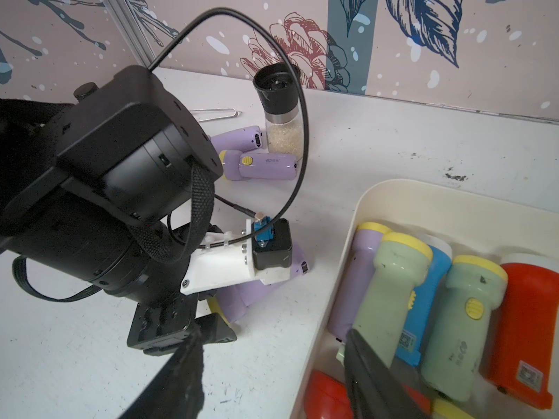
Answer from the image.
How far is the cream-white tray at <484, 214> displaced sideways from the gripper fingers?
[A] left: 21 cm
[B] right: 21 cm
B
In this image, how far are the gripper's fingertips from the black-capped grinder jar at <279, 112>?
[A] 53 cm
[B] 28 cm
B
would 8 cm of forward travel leave the gripper short of the cream-white tray at <484, 214>
[A] Yes
[B] No
A
